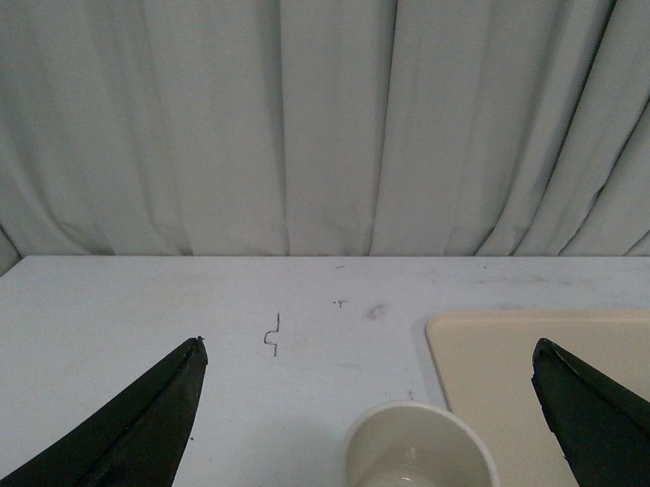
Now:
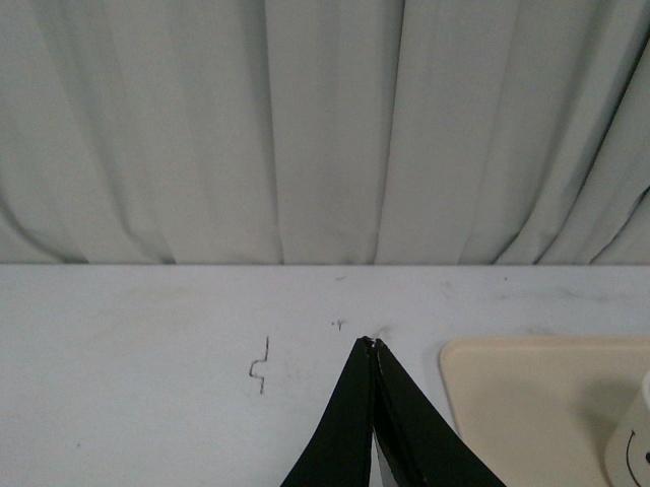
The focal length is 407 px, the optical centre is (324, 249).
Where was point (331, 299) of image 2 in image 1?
[332, 283]
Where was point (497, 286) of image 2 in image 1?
[477, 273]
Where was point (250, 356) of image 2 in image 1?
[264, 328]
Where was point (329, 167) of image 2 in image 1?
[331, 168]
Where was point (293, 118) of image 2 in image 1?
[301, 125]
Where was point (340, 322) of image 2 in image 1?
[341, 301]
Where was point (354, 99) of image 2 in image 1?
[354, 110]
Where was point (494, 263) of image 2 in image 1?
[474, 254]
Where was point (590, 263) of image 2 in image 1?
[558, 254]
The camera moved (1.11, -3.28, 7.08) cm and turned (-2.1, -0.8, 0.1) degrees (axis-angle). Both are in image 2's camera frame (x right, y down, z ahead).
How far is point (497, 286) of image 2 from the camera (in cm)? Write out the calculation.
Match in image 1: (477, 273)
Lens distortion: small
Corrected for the turn = (477, 273) rotated by (2.1, 0.8, -0.1) degrees = (483, 258)
Shift in y = 258 - 286 = -28 px
Pixels from centre = 258 - 249 = 9 px
Depth = (focal length * move down - pixels from centre * move ahead) / shift = (407 * (-3.28) - 9 * 7.08) / (-28) = (-1334.96 - 63.72) / (-28) = -1398.68 / (-28) = 50.0 cm
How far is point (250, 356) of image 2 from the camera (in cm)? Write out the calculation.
Match in image 1: (264, 328)
Lens distortion: small
Corrected for the turn = (264, 328) rotated by (2.1, 0.8, -0.1) degrees = (270, 313)
Shift in y = 313 - 356 = -43 px
Pixels from centre = 313 - 249 = 64 px
Depth = (focal length * move down - pixels from centre * move ahead) / shift = (407 * (-3.28) - 64 * 7.08) / (-43) = (-1334.96 - 453.12) / (-43) = -1788.08 / (-43) = 41.6 cm
